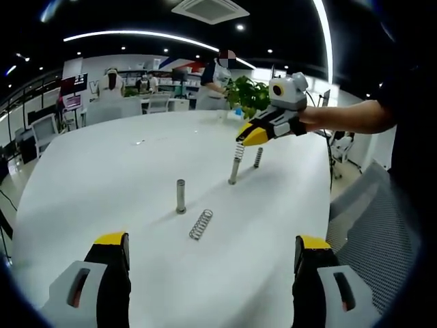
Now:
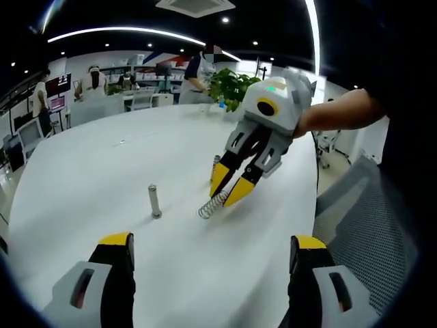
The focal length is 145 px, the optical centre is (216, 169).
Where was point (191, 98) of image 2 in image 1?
[208, 104]
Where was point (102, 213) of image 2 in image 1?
[124, 206]
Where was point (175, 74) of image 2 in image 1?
[190, 80]
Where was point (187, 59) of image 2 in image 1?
[202, 65]
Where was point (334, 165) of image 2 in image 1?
[346, 175]
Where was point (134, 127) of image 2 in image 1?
[154, 129]
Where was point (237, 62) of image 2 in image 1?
[252, 70]
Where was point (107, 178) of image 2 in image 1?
[129, 173]
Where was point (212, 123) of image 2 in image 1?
[230, 129]
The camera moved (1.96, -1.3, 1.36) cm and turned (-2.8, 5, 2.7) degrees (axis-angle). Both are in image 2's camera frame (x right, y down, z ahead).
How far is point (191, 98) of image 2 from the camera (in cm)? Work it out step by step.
Match in image 1: (208, 104)
Lens distortion: too large to triangulate
Depth by eye: about 143.0 cm
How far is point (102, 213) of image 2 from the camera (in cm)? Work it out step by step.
Match in image 1: (124, 206)
Lens distortion: too large to triangulate
Depth by eye: about 17.9 cm
